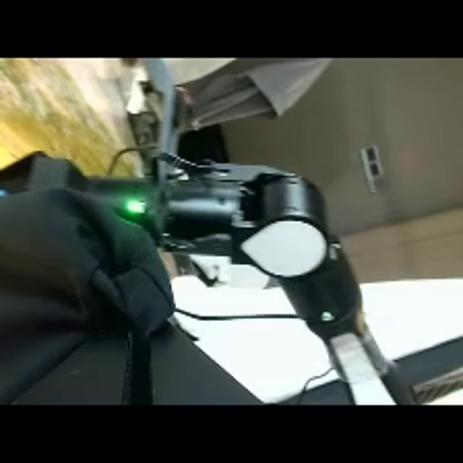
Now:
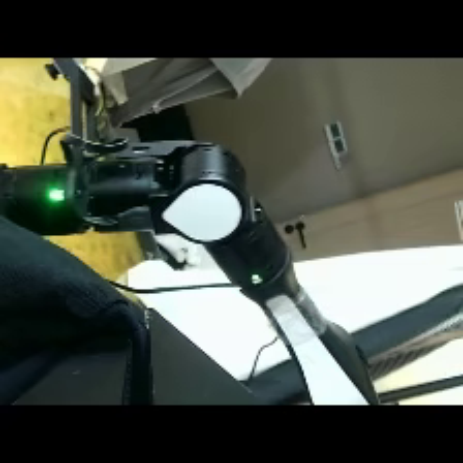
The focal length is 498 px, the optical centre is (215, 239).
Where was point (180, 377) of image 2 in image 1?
on the gripper
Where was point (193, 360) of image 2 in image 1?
on the gripper
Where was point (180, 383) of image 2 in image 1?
on the gripper
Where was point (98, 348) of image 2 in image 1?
on the gripper
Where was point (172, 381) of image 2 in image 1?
on the gripper
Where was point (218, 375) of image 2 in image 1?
on the gripper
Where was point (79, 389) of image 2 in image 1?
on the gripper
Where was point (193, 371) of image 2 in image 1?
on the gripper
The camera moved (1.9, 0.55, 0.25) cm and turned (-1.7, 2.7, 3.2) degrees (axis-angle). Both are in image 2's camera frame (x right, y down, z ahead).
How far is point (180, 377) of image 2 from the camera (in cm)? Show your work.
Match in image 1: it moves with the camera, so can't triangulate
Depth ≈ 11.1 cm
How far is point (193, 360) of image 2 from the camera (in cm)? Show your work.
Match in image 1: it moves with the camera, so can't triangulate
Depth ≈ 12.2 cm
